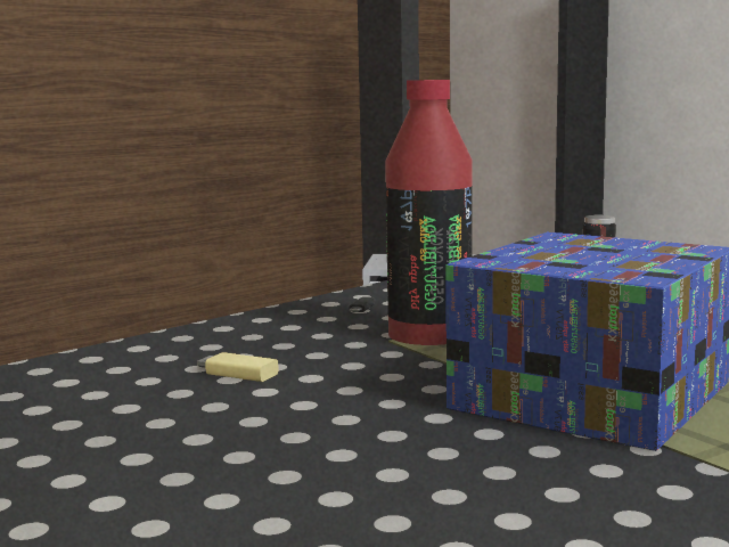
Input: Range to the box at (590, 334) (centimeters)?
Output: 48.4
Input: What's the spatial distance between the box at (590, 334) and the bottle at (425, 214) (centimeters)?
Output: 20.1
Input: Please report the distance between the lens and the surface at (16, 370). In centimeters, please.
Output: 64.4
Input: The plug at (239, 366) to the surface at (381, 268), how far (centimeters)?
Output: 187.9
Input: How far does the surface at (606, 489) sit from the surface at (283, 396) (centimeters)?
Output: 21.5
